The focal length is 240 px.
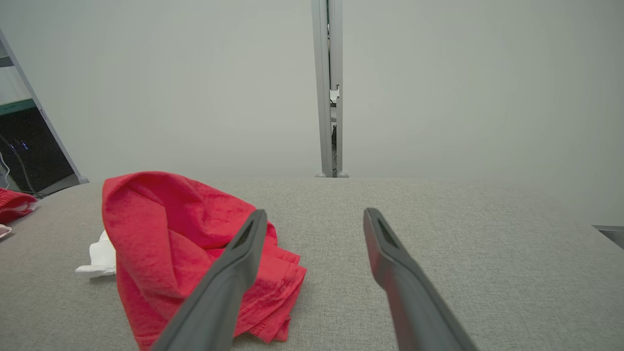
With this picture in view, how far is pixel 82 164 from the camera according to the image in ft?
2.955

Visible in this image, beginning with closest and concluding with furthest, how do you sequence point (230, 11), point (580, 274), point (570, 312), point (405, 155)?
point (570, 312), point (580, 274), point (230, 11), point (405, 155)

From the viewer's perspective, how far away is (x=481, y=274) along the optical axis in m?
0.250

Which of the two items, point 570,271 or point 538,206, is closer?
point 570,271

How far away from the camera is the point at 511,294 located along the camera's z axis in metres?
0.228

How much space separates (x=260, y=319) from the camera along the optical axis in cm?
19.4

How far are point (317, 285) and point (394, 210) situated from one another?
6.87 inches

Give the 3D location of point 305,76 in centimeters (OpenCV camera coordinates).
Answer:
(-1.7, -32.0, 64.7)

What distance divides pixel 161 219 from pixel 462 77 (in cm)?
72.0

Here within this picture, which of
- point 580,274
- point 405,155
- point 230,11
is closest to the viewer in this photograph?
point 580,274

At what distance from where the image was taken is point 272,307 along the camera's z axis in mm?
201

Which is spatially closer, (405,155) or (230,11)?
(230,11)

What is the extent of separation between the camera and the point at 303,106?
2.255 ft

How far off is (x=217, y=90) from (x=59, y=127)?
0.650 metres

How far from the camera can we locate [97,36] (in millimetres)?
649

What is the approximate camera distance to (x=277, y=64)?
2.095ft

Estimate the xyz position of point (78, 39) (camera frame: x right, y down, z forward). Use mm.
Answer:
(-675, -453, 659)

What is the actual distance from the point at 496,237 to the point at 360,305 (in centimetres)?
20.5

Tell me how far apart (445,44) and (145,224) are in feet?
2.322

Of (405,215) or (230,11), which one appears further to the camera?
(230,11)

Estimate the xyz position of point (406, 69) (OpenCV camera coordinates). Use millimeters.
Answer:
(243, -320, 609)

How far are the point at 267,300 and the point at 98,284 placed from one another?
8.64 inches

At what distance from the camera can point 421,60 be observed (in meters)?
0.592
